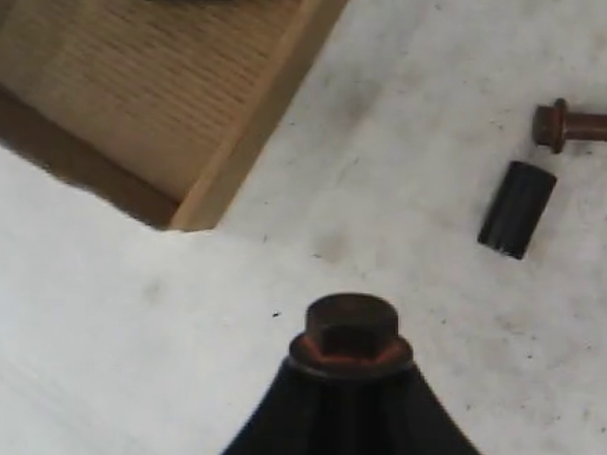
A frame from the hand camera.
Distance, the point at [44, 357] to the point at [580, 447]? I need it in centimeters.
Answer:
Looks like 21.6 cm.
How far away from the viewer does the point at [580, 447] sit? I need it in centimeters.
Answer:
I'd say 25.0 cm.
distance from the point at [179, 252] to the point at [526, 347]? I need it in centimeters.
Answer:
Approximately 14.2 cm.
What distance is the point at [173, 343] from the camera at? I need it in centimeters.
Answer:
28.4 cm or so.
Judging from the image, how far is the point at [93, 299] from the point at [463, 155]? I need it in centimeters.
Answer:
approx 16.3 cm
Estimate the distance between the camera and the point at [44, 357]. I need it in centimeters.
Answer:
It's roughly 29.6 cm from the lens.
